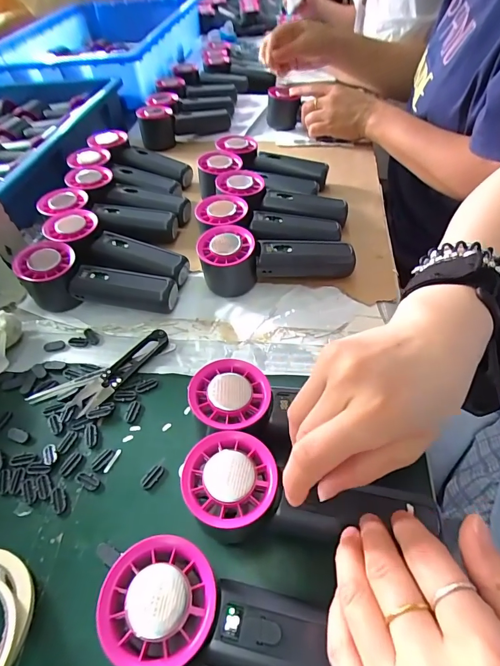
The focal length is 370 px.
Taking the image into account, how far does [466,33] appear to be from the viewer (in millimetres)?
467

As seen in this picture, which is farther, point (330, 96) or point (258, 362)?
point (330, 96)

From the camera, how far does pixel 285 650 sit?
18.5 cm

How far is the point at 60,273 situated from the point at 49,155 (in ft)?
0.982

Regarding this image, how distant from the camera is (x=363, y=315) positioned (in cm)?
37.1

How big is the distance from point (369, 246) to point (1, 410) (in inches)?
16.06

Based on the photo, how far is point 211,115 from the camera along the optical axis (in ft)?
2.154

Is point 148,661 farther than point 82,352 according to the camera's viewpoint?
No

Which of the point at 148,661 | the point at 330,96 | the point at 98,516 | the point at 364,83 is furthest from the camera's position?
the point at 364,83

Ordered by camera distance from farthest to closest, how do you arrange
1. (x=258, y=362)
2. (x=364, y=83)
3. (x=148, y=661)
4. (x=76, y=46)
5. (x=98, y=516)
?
1. (x=76, y=46)
2. (x=364, y=83)
3. (x=258, y=362)
4. (x=98, y=516)
5. (x=148, y=661)

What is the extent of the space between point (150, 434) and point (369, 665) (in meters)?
0.209

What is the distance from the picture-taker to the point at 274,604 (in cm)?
20.0

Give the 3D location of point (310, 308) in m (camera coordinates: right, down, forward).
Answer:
(0.062, -0.026, 0.383)

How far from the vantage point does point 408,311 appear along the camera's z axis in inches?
8.68

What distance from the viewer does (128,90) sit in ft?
2.488

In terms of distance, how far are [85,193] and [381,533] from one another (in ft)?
1.525

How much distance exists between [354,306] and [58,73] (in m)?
0.767

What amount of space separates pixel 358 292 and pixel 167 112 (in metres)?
0.463

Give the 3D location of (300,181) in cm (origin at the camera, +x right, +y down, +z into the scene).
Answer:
(6.4, -19.4, 47.6)

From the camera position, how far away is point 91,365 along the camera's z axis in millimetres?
351

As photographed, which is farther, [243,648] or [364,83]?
[364,83]

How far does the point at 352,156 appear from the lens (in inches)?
23.18

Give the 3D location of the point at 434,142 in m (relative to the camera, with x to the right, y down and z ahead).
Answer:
(0.252, -0.260, 0.510)
